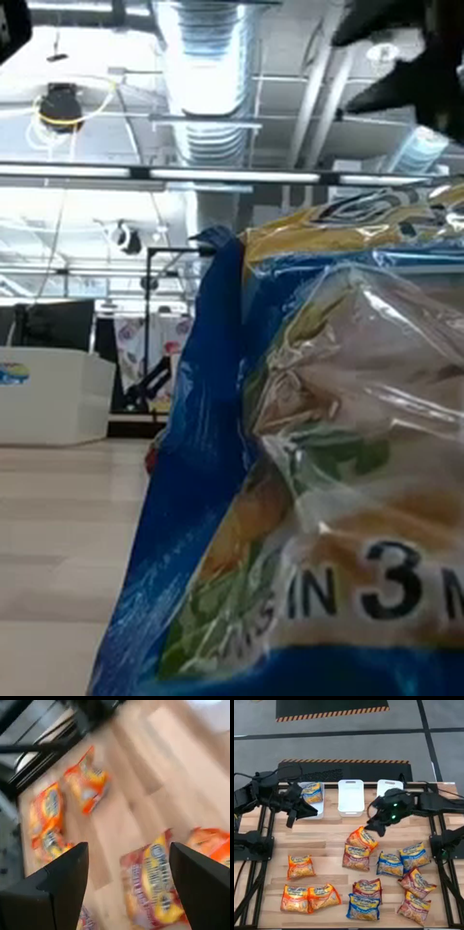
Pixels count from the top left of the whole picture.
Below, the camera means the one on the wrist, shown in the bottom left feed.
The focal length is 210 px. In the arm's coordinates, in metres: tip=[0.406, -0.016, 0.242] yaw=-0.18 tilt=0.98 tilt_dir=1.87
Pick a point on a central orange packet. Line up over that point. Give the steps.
Central orange packet: pixel (227, 853)
Where the gripper would land: (216, 896)
Gap right in the picture ≈ 0.029 m
Gap up in the picture ≈ 0.046 m
Picture right, in the arm's axes = (cos(yaw), sin(yaw)) = (cos(-0.18), sin(-0.18)) = (0.984, -0.179)
Picture up, in the arm's axes = (-sin(yaw), cos(yaw)) = (0.179, 0.984)
Move = gap right × picture right + gap up × picture up = 0.029 × (0.984, -0.179) + 0.046 × (0.179, 0.984) = (0.037, 0.040) m
Goal = tip + move = (0.406, -0.016) + (0.037, 0.040) = (0.443, 0.024) m
Length of the move = √(0.037² + 0.040²) = 0.054 m
Lined up before the move (within 0.02 m)? 0.054 ≥ 0.02, so no
